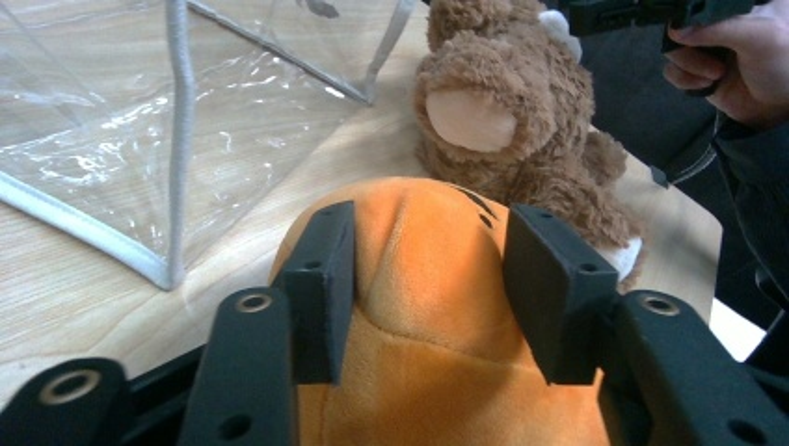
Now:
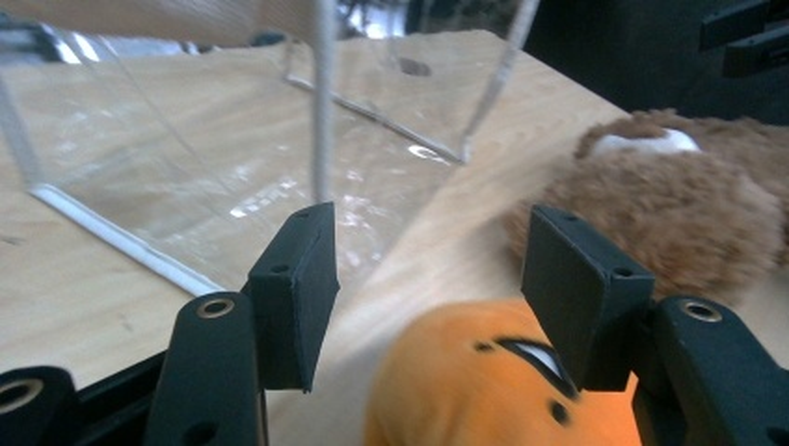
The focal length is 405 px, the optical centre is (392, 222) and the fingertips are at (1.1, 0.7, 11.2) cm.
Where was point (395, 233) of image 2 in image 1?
[290, 164]
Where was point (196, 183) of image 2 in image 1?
[51, 90]
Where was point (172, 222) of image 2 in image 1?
[10, 131]
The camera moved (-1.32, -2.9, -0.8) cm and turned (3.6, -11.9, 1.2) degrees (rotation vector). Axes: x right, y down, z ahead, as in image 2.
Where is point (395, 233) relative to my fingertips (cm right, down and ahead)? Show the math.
In image 1: (290, 164)
Lens distortion: small
Without the rotation = (290, 164) rotated by (-3.6, 11.9, -1.2) degrees = (376, 192)
Parallax in y = 192 - 233 = -41 px
Pixels from centre = 192 - 222 = -30 px
Depth = (focal length * move down - pixels from centre * move ahead) / parallax = (405 * (-2.9) - (-30) * (-0.8)) / (-41) = (-1174.5 - 24) / (-41) = -1198.5 / (-41) = 29.2 cm
Right of the camera = (x - centre x) * depth / focal length = (395 - 392) * 29.2 / 405 = 0.2 cm
Down from the camera = (y - centre y) * depth / focal length = (233 - 222) * 29.2 / 405 = 0.8 cm
Offset = (right, down, depth) - fingertips = (0.2, 0.8, 29.2) - (1.1, 0.7, 11.2) = (-0.9, 0.1, 18.0) cm
Between the fingers? no
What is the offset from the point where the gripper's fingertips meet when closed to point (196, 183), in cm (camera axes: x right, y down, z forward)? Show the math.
In image 1: (51, 90)
Lens distortion: small
Without the rotation = (51, 90) rotated by (-3.6, 11.9, -1.2) degrees = (177, 138)
Parallax in y = 138 - 183 = -45 px
Pixels from centre = 138 - 222 = -84 px
Depth = (focal length * move down - pixels from centre * move ahead) / parallax = (405 * (-2.9) - (-84) * (-0.8)) / (-45) = (-1174.5 - 67.2) / (-45) = -1241.7 / (-45) = 27.6 cm
Right of the camera = (x - centre x) * depth / focal length = (196 - 392) * 27.6 / 405 = -13.4 cm
Down from the camera = (y - centre y) * depth / focal length = (183 - 222) * 27.6 / 405 = -2.7 cm
Offset = (right, down, depth) - fingertips = (-13.4, -2.7, 27.6) - (1.1, 0.7, 11.2) = (-14.5, -3.4, 16.4) cm
Between the fingers? no
